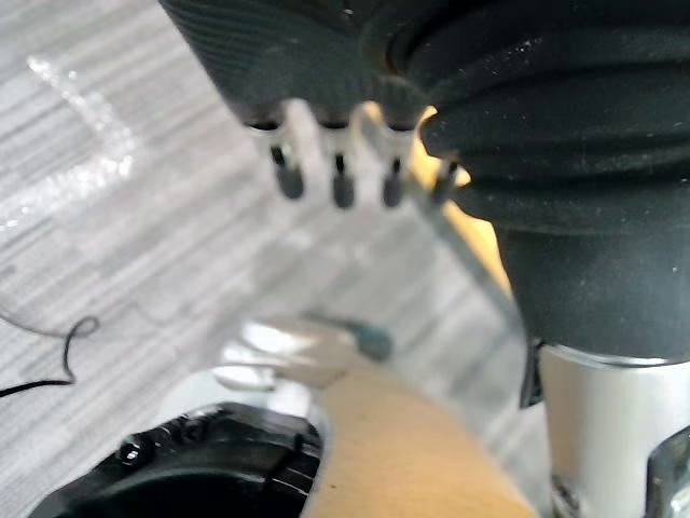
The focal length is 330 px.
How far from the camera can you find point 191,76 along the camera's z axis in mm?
570

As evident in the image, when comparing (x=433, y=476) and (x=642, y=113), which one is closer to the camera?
(x=642, y=113)

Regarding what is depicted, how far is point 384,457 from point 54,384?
585 mm

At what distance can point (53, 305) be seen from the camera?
19.32 inches

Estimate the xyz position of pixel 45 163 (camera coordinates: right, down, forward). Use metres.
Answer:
(-0.487, -0.168, 0.511)

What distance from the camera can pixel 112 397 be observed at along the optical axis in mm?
493

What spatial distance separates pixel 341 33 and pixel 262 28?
17 millimetres

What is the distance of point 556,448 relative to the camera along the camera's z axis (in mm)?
87

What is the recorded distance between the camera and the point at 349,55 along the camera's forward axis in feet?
0.24

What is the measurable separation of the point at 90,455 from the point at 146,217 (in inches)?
14.45

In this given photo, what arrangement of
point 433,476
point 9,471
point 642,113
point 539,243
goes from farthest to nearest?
point 9,471
point 433,476
point 539,243
point 642,113

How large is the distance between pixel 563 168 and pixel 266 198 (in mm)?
564

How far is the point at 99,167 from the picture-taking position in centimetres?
52.7

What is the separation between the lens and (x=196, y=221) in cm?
54.6

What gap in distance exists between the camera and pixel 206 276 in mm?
540

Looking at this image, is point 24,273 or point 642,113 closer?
point 642,113

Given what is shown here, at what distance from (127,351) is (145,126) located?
1.207 feet

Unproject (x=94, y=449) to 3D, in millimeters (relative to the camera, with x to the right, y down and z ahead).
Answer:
(-385, 265, 480)

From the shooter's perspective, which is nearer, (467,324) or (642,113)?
(642,113)

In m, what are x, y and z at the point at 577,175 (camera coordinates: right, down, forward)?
(0.035, -0.015, 0.051)

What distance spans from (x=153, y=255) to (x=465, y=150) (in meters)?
0.58

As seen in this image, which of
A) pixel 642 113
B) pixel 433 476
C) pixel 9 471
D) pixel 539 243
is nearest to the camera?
pixel 642 113

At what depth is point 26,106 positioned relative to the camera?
1.684 feet
